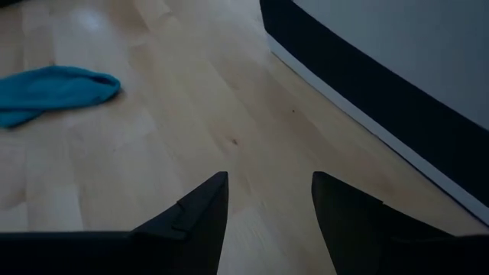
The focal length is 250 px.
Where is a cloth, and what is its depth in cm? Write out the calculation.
Location: (51, 88)
Edge pixels: (50, 66), (61, 108)
Apparent size = √((61 − 50)² + (108 − 66)²) = 43 px
Actual size ≈ 5.1 cm
Distance from the camera = focal length × actual size ÷ apparent size = 250 × 5.1 ÷ 43 = 29.7 cm
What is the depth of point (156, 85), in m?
0.305
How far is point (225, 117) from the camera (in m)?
0.263
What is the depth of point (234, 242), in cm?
18.7
